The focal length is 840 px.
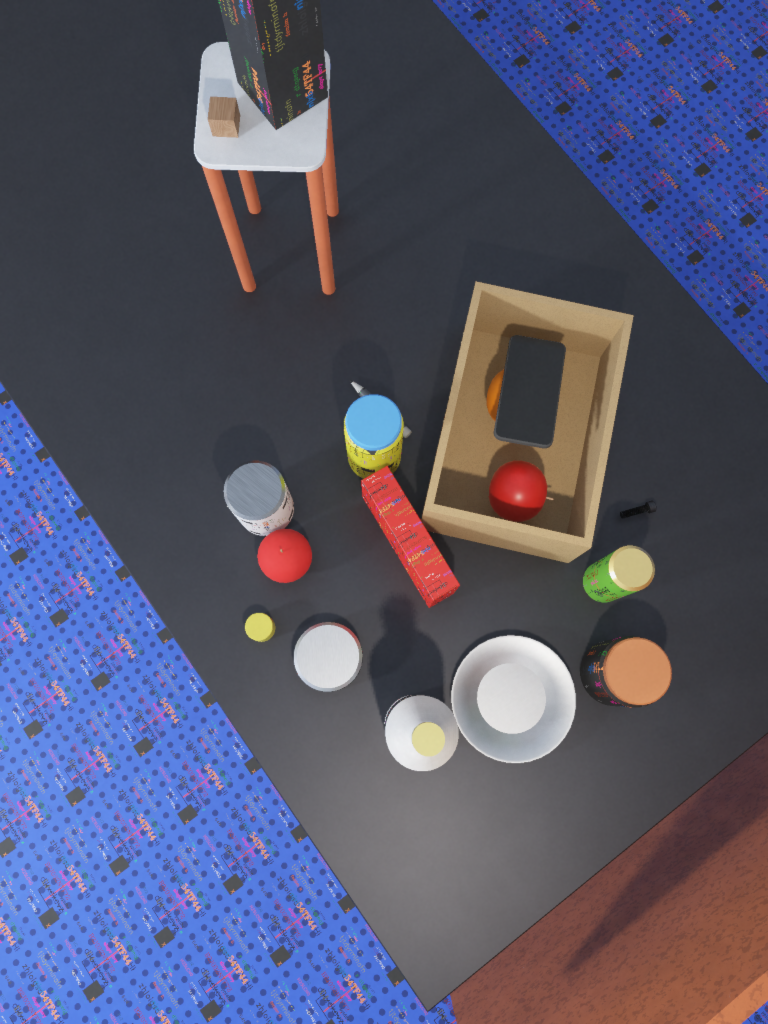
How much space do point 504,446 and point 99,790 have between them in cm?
108.3

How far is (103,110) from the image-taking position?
1232 mm

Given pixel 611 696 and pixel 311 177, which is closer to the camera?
pixel 311 177

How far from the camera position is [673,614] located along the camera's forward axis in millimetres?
1083

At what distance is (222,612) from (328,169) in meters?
0.591

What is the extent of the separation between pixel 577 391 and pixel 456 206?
1.059ft

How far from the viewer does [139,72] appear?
124.6 cm

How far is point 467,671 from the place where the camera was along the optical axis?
1051 mm

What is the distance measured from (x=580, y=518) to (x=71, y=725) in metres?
1.145

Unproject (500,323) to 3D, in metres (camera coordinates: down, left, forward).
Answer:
(-0.252, -0.156, 1.123)

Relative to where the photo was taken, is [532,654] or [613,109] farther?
[613,109]

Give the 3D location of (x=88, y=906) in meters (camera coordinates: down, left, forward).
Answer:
(0.749, 0.561, 1.593)

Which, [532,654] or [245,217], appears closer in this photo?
[532,654]

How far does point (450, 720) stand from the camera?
858 millimetres

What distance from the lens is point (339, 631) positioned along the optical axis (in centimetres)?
104.2

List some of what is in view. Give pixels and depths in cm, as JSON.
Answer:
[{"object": "plate", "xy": [513, 699], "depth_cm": 105.6}, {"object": "bottle", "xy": [421, 733], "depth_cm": 75.9}]

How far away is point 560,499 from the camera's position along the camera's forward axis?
3.645ft

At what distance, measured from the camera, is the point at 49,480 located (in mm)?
1765
